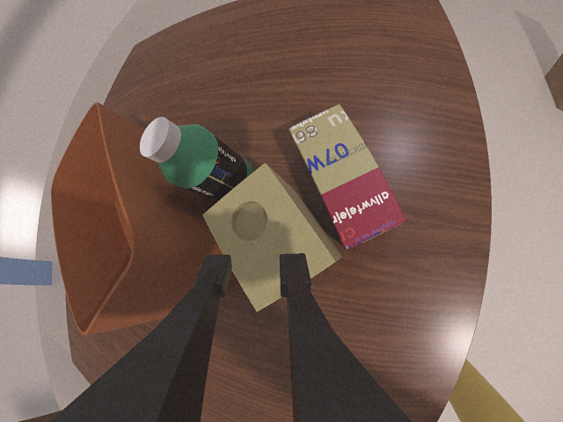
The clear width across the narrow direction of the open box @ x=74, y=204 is 13.3cm.
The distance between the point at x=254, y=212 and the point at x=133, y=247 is 7.9cm.
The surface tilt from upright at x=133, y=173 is 0°.
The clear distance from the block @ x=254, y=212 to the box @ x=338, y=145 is 0.7cm.
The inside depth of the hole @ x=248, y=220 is 0.6cm.
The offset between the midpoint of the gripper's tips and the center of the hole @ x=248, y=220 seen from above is 3.1cm.
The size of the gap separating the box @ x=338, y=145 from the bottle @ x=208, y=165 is 5.3cm.
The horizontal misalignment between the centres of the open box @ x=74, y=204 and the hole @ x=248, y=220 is 17.1cm.
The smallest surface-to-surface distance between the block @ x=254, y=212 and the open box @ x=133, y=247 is 2.6cm.
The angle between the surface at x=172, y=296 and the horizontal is 90°.
